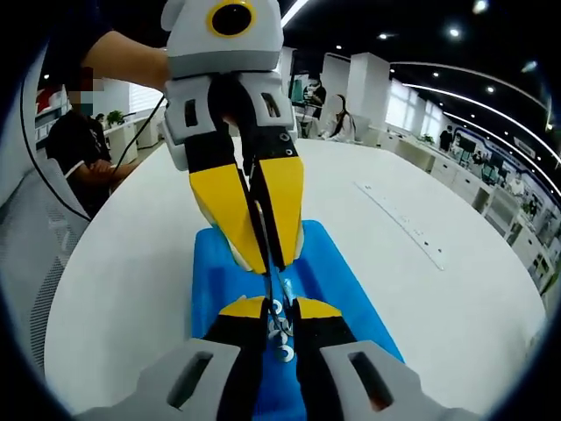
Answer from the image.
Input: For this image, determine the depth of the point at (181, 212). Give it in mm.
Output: It's about 259 millimeters away.
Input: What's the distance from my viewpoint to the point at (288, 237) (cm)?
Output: 7.5 centimeters, roughly.
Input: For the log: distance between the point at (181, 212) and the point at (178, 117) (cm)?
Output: About 21.4 centimeters apart.
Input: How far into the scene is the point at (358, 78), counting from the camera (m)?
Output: I'd say 3.043 meters.
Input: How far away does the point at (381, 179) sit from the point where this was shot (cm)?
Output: Roughly 48.1 centimeters.
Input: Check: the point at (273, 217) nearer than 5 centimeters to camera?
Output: No.
